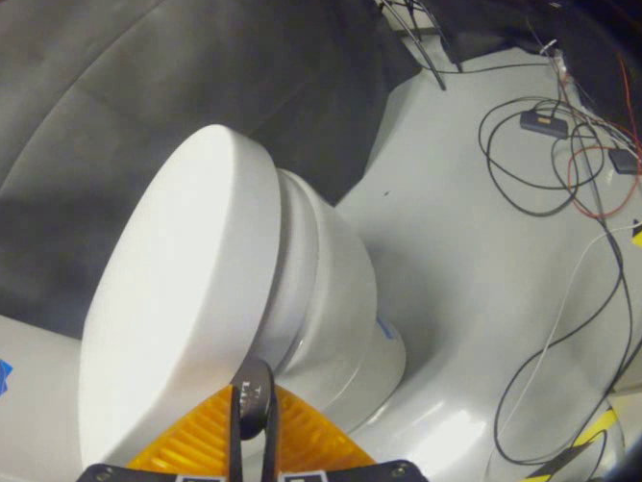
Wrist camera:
Tell me which of the black cloth wall seen at (89, 106) and point (314, 93) is more distant from the lens. Point (314, 93).
Tell me which of point (414, 137) and the grey floor seen at (474, 279) is more distant from the lens. Point (414, 137).
Tell me which of point (334, 48) and point (338, 472) is more distant from the lens. Point (334, 48).
Tell me which of point (480, 394) and point (209, 464) is more distant from the lens. Point (480, 394).
Need depth of point (62, 339) from the camera. Give it in inches. 14.2 inches.
How long would a straight line from the grey floor seen at (474, 279) to the black cloth wall seen at (89, 106) be, in inches? 31.3 inches.
